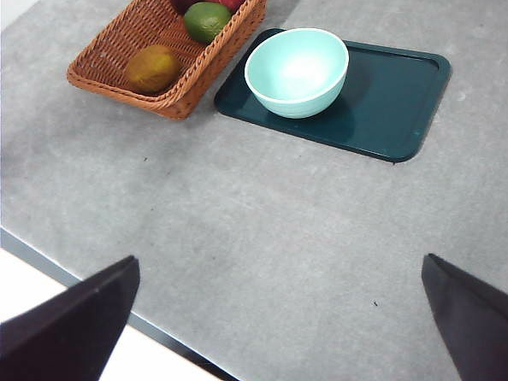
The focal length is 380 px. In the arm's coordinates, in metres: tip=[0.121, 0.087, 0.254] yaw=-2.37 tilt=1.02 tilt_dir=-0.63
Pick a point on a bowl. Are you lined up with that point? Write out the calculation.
Bowl: at (296, 70)
Going straight down, the gripper lands: below the picture
Offset right in the picture ≈ -0.035 m
Offset up in the picture ≈ 0.349 m
Picture right, in the arm's axes = (cos(yaw), sin(yaw)) = (cos(-2.37), sin(-2.37)) = (-0.717, -0.697)
Picture up, in the arm's axes = (-sin(yaw), cos(yaw)) = (0.697, -0.717)
Move = offset right * picture right + offset up * picture up = -0.035 * (-0.717, -0.697) + 0.349 * (0.697, -0.717) = (0.268, -0.226) m
Target = tip + move = (0.121, 0.087) + (0.268, -0.226) = (0.389, -0.139) m
Length of the move = sqrt(0.268^2 + (-0.226)^2) = 0.351 m
Lined up (within 0.02 m)? 0.351 >= 0.02, so no
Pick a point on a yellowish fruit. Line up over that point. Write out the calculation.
Yellowish fruit: at (153, 67)
Going straight down, the gripper lands: below the picture
Offset right in the picture ≈ -0.214 m
Offset up in the picture ≈ 0.356 m
Picture right, in the arm's axes = (cos(yaw), sin(yaw)) = (cos(-2.37), sin(-2.37)) = (-0.717, -0.697)
Picture up, in the arm's axes = (-sin(yaw), cos(yaw)) = (0.697, -0.717)
Move = offset right * picture right + offset up * picture up = -0.214 * (-0.717, -0.697) + 0.356 * (0.697, -0.717) = (0.402, -0.106) m
Target = tip + move = (0.121, 0.087) + (0.402, -0.106) = (0.523, -0.019) m
Length of the move = sqrt(0.402^2 + (-0.106)^2) = 0.416 m
Lined up before moving (within 0.02 m)? 0.416 >= 0.02, so no
